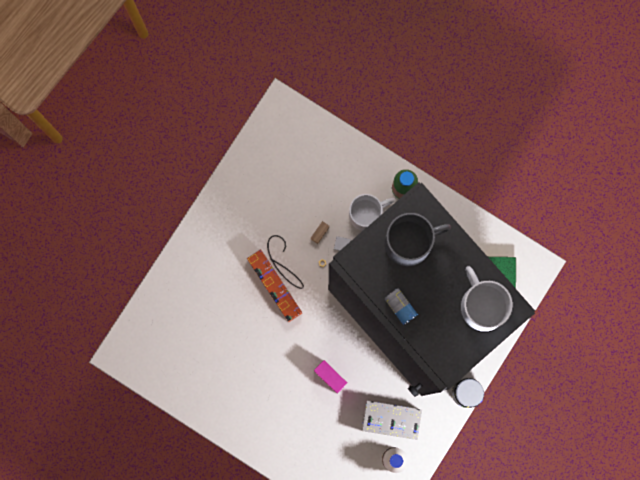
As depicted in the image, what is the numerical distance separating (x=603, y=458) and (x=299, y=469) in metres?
1.100

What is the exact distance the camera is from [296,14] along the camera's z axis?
4.357m

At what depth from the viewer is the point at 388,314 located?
290.4 cm

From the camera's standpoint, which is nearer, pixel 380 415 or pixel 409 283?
pixel 409 283

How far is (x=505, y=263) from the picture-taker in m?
3.495

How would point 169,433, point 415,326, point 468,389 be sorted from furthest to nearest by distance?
point 169,433
point 468,389
point 415,326

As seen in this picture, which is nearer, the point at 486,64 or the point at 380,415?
the point at 380,415

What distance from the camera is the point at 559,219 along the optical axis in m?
4.290

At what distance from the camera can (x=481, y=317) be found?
2898 millimetres

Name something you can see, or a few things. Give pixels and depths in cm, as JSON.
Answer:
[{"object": "battery", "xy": [400, 306], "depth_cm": 287.2}, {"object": "mug", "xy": [366, 210], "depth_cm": 354.3}]

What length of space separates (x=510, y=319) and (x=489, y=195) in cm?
142.7

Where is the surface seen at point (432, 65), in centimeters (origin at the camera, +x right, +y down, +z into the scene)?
(31.5, -48.8, 434.0)

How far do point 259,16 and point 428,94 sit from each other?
20.57 inches

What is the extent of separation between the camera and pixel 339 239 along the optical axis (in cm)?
352.3

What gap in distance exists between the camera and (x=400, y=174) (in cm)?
343.4

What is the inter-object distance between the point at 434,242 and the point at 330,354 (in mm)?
672

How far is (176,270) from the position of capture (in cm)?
353.3

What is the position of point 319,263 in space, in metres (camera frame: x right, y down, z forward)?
(-0.001, 0.053, 3.525)
